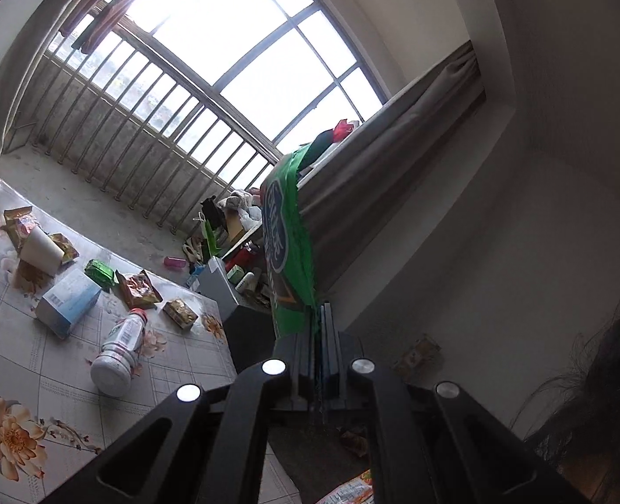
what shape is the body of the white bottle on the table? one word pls Cylindrical
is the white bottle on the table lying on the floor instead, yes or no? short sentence No, it's on the table.
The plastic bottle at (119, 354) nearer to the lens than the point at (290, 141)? yes
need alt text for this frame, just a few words Gripper holding a green packet near a table
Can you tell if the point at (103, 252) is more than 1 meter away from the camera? no
